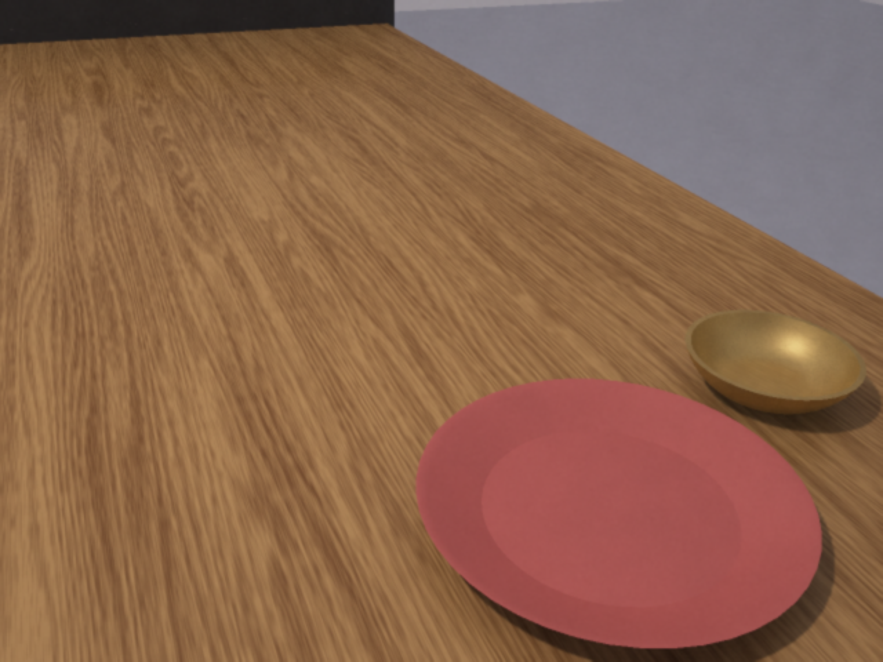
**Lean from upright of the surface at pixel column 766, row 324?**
29°

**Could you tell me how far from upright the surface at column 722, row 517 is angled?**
90°

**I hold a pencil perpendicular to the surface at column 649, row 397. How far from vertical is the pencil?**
24°

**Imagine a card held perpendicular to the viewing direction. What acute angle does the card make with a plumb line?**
30°

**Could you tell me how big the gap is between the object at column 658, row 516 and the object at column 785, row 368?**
16 millimetres

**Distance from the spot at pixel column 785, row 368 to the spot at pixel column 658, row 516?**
156 millimetres

